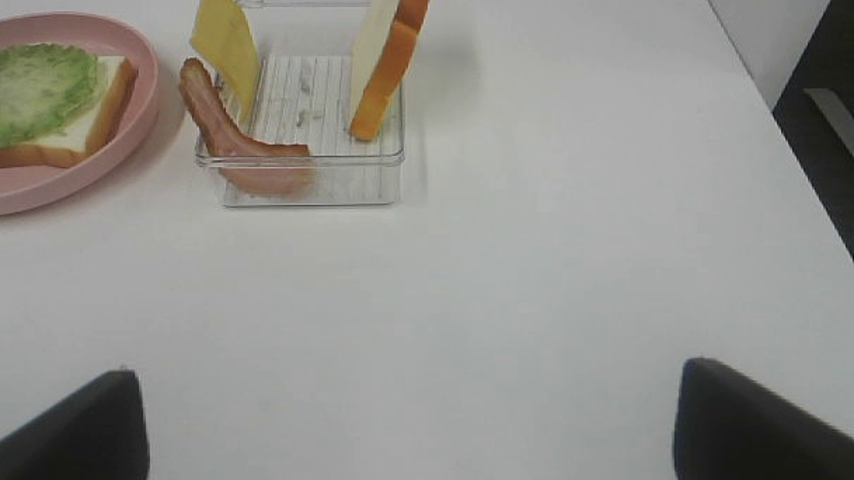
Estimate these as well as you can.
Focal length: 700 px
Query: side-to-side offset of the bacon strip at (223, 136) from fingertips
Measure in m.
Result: Left by 0.110 metres.
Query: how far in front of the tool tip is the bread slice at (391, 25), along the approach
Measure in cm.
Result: 35.8 centimetres.
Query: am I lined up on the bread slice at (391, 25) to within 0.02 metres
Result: No.
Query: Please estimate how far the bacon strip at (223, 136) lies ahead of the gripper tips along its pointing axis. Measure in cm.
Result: 34.7 centimetres.
